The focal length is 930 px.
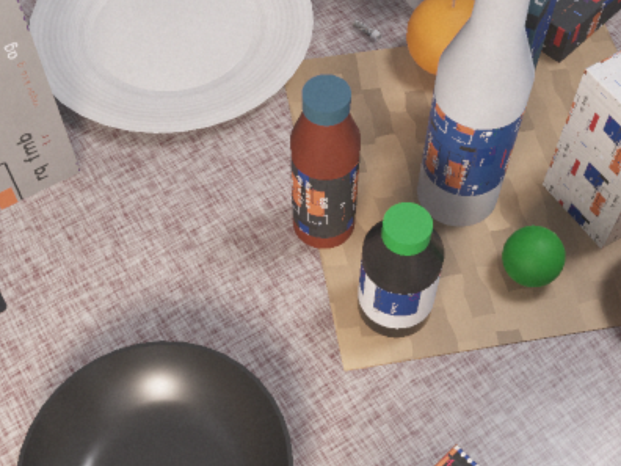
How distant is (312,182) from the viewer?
0.601m

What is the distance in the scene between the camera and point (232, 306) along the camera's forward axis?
64.8 centimetres

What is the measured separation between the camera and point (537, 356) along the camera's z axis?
628 mm

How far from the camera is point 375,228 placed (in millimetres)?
584

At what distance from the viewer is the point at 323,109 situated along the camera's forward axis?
551 millimetres

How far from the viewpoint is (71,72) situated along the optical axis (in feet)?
2.440

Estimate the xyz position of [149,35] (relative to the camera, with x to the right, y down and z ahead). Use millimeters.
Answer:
(-135, -166, 775)

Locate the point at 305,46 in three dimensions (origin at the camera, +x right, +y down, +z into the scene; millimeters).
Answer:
(-4, -153, 754)

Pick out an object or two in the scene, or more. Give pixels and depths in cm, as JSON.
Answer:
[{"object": "bottle", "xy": [482, 90], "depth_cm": 55.7}, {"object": "ball", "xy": [533, 256], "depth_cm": 62.1}]

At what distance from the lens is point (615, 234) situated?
66.0cm

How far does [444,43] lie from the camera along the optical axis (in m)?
0.709
